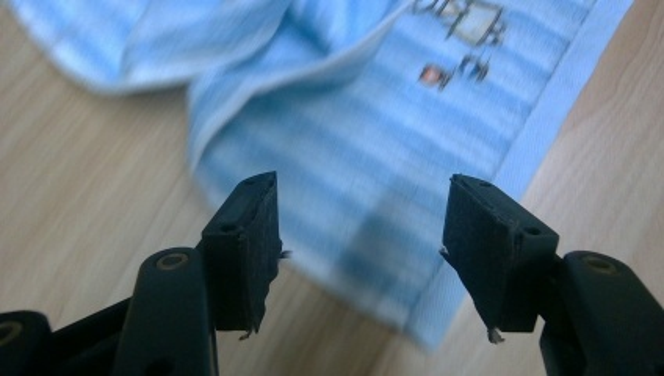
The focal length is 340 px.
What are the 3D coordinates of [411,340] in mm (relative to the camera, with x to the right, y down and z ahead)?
(31, 60, 132)

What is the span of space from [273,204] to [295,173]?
5.0 centimetres

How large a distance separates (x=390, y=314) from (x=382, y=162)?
0.201ft

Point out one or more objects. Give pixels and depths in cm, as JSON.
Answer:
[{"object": "cloth", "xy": [392, 118], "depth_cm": 14.6}]

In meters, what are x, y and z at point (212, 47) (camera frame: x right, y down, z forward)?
(-0.052, -0.061, 0.148)

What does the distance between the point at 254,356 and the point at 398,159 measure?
0.10m

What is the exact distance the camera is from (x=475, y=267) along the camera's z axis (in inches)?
3.35

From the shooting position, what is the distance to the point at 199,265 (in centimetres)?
6.8

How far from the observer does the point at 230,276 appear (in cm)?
7.2

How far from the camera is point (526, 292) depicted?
0.238ft

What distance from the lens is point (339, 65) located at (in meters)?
0.14

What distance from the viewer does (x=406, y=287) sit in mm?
134

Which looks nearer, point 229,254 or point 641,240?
point 229,254

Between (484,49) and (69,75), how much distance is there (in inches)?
7.55

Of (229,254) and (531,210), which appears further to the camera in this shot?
(531,210)

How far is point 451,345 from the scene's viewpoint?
13.0 centimetres

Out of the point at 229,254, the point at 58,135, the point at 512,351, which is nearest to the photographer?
the point at 229,254

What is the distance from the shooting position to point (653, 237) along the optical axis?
13.3 centimetres
